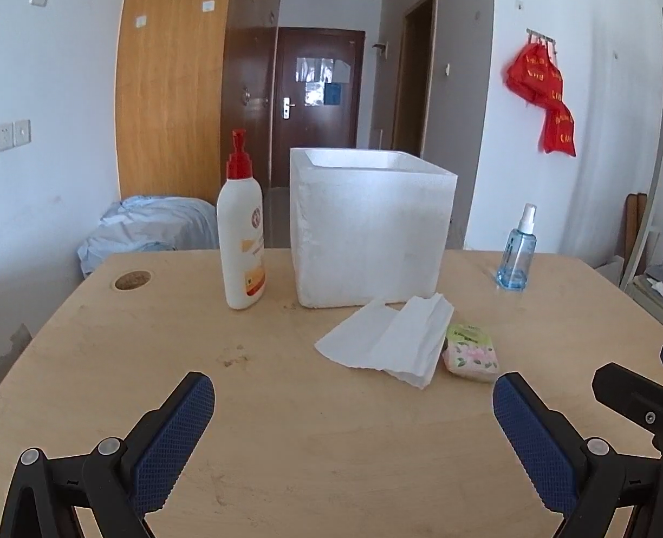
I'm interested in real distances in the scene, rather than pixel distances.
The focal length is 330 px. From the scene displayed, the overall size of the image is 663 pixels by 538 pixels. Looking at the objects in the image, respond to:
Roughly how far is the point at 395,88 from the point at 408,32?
22.80 inches

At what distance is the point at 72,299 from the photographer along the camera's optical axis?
1.208 feet

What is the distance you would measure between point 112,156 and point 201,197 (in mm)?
547

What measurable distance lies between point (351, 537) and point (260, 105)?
120.18 inches

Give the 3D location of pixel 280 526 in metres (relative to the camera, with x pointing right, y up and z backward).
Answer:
(-0.035, -0.158, -0.159)

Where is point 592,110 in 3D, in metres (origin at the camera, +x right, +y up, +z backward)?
(1.519, 0.959, -1.347)

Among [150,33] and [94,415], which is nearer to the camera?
[94,415]

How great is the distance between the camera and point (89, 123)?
1.099 meters

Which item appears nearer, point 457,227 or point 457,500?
point 457,500

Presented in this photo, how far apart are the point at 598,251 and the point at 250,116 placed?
2.721 metres

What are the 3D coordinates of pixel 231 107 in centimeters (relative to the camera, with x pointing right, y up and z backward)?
(-55.4, 87.6, -161.0)

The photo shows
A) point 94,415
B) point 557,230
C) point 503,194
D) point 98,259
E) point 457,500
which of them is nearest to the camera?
point 457,500

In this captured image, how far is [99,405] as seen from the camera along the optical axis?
0.735 ft

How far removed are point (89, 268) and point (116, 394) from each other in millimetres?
1166

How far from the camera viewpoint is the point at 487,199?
1.580 metres

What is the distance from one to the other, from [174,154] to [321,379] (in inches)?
61.00

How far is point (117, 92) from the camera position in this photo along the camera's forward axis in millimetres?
1250

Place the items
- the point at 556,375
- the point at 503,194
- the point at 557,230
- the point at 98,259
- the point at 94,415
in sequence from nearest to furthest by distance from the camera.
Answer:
the point at 94,415
the point at 556,375
the point at 98,259
the point at 503,194
the point at 557,230

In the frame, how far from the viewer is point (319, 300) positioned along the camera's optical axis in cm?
37.9

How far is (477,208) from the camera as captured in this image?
1602mm

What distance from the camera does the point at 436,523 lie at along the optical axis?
15.9 centimetres

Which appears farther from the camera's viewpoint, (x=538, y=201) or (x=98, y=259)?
(x=538, y=201)

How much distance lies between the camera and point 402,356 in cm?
28.0
